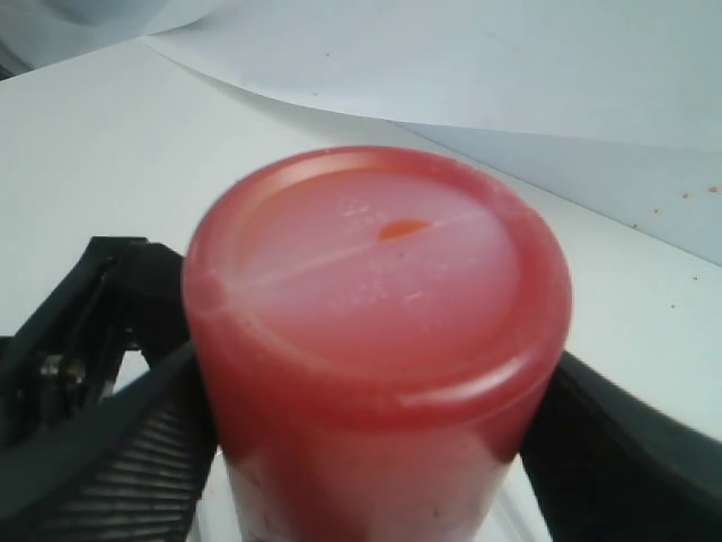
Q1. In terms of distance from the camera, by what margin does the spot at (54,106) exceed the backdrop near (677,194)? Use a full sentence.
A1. With the backdrop near (677,194) set to zero depth, the spot at (54,106) sits at 20.8 centimetres.

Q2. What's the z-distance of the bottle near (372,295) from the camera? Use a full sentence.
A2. The z-distance from the camera to the bottle near (372,295) is 8.4 centimetres.

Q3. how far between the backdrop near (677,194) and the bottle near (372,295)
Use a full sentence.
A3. The backdrop near (677,194) and the bottle near (372,295) sit about 57.2 centimetres from each other.

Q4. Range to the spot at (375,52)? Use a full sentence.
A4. In camera coordinates, the spot at (375,52) has a depth of 61.7 centimetres.

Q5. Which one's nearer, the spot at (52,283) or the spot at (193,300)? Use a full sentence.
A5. Comparing the spot at (52,283) and the spot at (193,300), the smaller distance from the camera belongs to the spot at (193,300).

